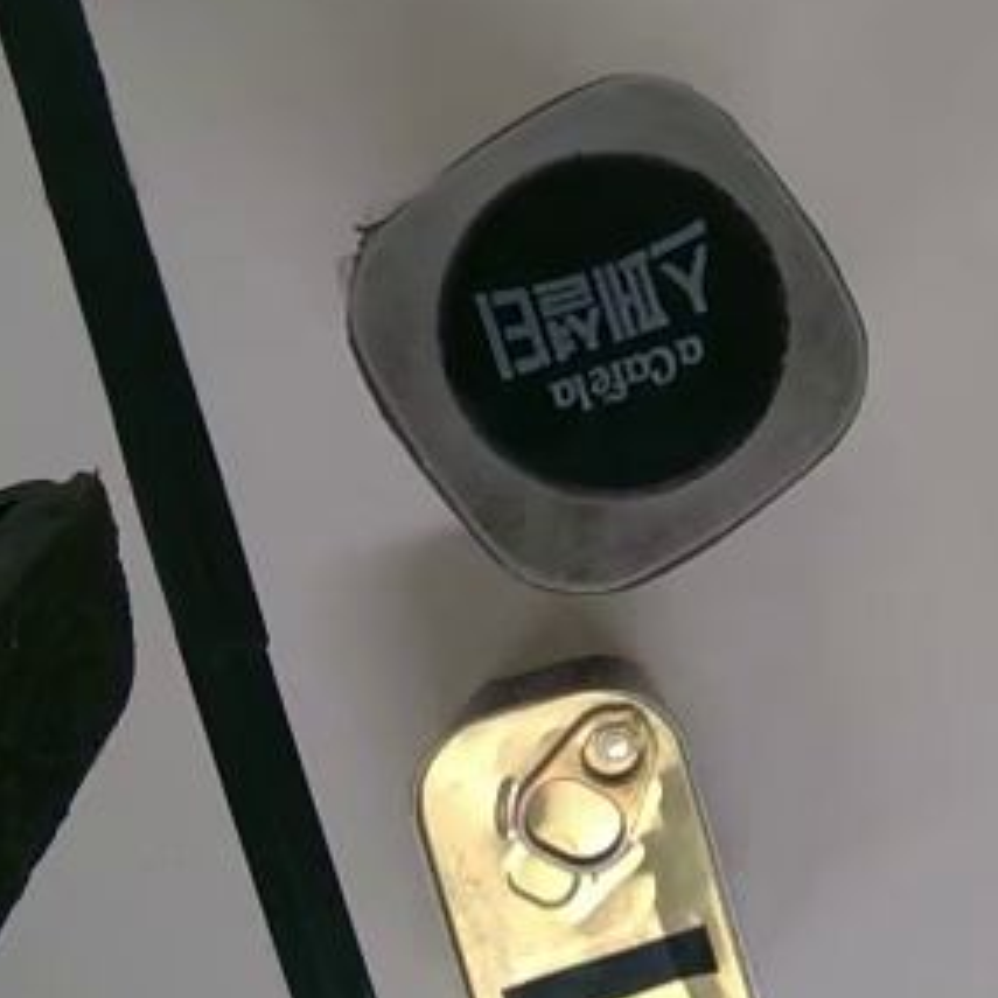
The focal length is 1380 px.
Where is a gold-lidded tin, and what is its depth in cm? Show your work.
Location: (597, 940)
Edges: (459, 965), (722, 890)
Size in pixels = √((722 − 459)² + (965 − 890)²) = 273 px
Actual size ≈ 5.4 cm
Depth = focal length × actual size ÷ size in pixels = 1380 × 5.4 ÷ 273 = 27.3 cm
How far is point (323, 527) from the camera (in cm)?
31.2
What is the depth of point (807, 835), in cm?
32.3
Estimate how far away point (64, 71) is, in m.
0.304
